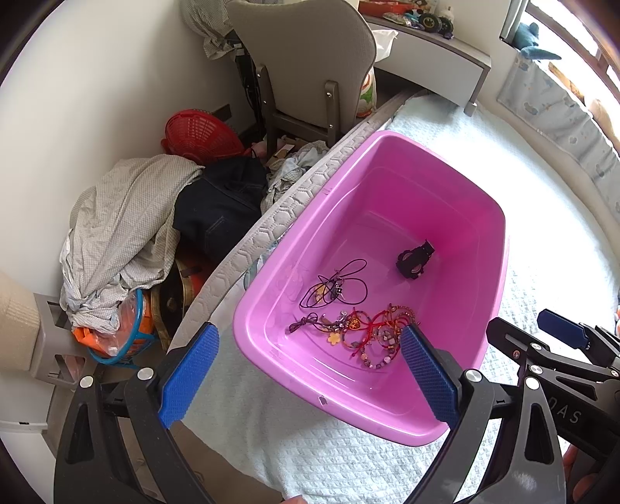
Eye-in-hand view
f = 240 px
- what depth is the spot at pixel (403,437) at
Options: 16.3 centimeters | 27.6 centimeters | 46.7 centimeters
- 16.3 centimeters
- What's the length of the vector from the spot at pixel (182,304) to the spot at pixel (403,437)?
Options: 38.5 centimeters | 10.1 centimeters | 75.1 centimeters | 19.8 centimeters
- 75.1 centimeters
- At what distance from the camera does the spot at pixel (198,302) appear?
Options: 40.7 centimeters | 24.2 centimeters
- 40.7 centimeters
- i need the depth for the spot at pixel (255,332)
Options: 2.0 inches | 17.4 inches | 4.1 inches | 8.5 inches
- 8.5 inches
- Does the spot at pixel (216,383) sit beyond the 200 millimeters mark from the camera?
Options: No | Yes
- Yes
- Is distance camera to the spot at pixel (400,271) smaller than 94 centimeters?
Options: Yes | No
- Yes
